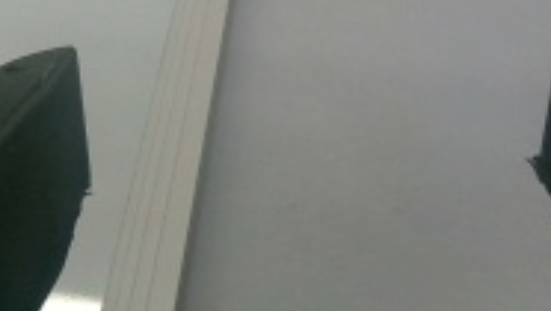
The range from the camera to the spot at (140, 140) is 7 inches.
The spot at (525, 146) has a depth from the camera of 8 inches.
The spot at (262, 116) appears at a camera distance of 8 inches.
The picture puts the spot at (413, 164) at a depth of 7 inches.
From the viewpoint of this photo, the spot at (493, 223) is 7 inches away.
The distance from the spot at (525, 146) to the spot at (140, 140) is 4 inches.
